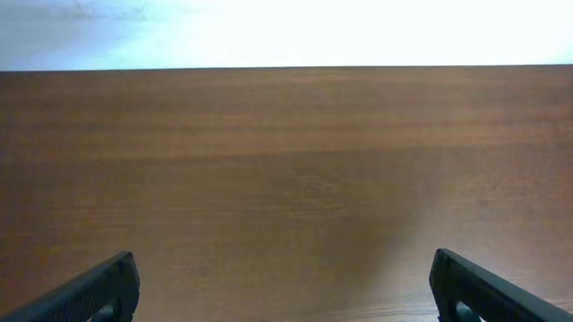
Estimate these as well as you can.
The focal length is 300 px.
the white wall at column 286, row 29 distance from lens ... 0.412 m
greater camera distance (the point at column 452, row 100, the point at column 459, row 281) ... The point at column 452, row 100
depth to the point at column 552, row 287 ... 0.452 m
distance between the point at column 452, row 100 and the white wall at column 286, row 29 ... 0.313 m
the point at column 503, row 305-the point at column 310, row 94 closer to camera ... The point at column 503, row 305
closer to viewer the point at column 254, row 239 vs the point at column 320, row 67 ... The point at column 254, row 239
